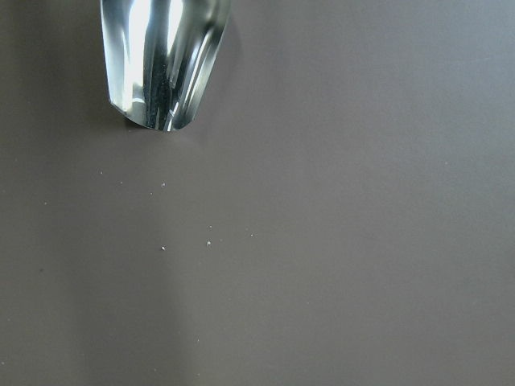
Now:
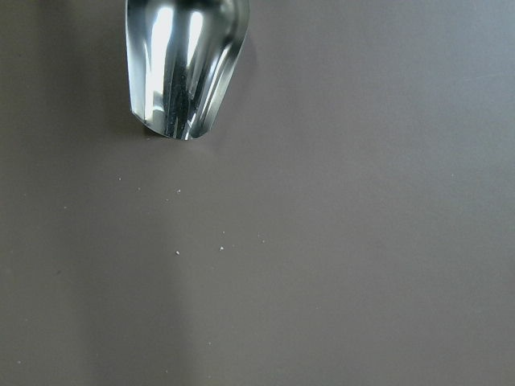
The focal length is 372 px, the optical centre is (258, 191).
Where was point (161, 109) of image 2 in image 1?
[141, 101]
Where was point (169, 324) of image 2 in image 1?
[156, 321]
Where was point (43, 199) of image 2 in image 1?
[22, 195]
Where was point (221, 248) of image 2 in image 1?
[208, 242]
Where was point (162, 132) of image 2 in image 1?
[143, 123]
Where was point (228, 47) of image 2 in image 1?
[209, 33]
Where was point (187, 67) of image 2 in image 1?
[168, 55]
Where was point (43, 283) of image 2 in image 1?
[26, 282]
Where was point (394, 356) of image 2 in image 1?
[387, 349]
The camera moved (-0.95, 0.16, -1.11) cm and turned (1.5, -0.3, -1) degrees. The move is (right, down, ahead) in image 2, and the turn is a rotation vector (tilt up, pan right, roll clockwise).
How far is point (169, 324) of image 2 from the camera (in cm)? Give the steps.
In image 1: (156, 321)
Lens distortion: small
Corrected for the turn = (156, 321) rotated by (-1.5, 0.3, 1) degrees = (155, 330)
Shift in x = 155 - 169 = -14 px
Pixels from centre = 155 - 258 = -103 px
Depth = (focal length · move right - pixels from centre · move ahead) / shift = (372 · (-0.95) - (-103) · (-1.11)) / (-14) = (-353.4 - 114.33) / (-14) = -467.73 / (-14) = 33.4 cm
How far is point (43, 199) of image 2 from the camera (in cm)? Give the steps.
In image 1: (22, 195)
Lens distortion: small
Corrected for the turn = (22, 195) rotated by (-1.5, 0.3, 1) degrees = (24, 201)
Shift in x = 24 - 43 = -19 px
Pixels from centre = 24 - 258 = -234 px
Depth = (focal length · move right - pixels from centre · move ahead) / shift = (372 · (-0.95) - (-234) · (-1.11)) / (-19) = (-353.4 - 259.74) / (-19) = -613.14 / (-19) = 32.3 cm
